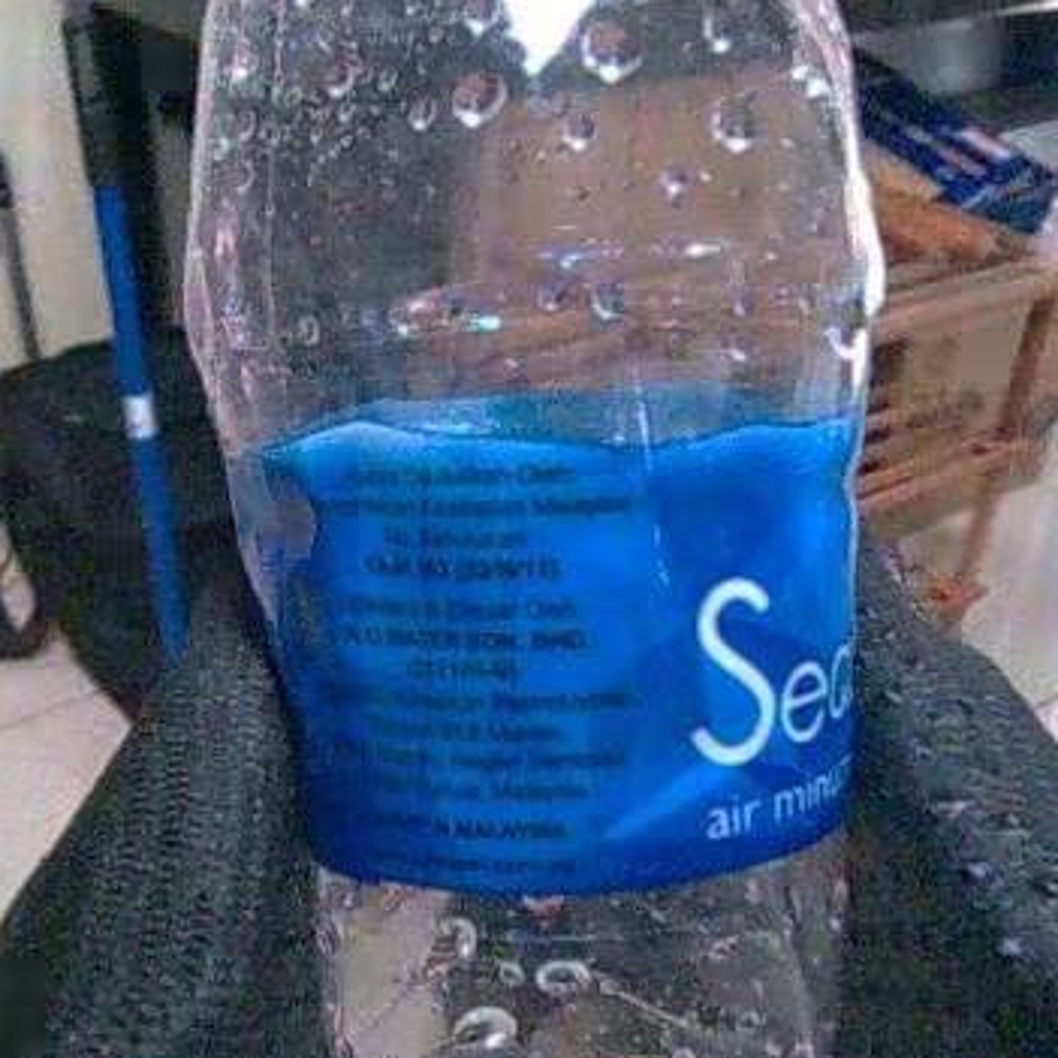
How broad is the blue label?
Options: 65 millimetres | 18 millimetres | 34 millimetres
34 millimetres

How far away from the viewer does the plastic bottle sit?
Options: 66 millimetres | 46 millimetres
66 millimetres

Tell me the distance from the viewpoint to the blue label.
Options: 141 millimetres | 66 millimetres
66 millimetres

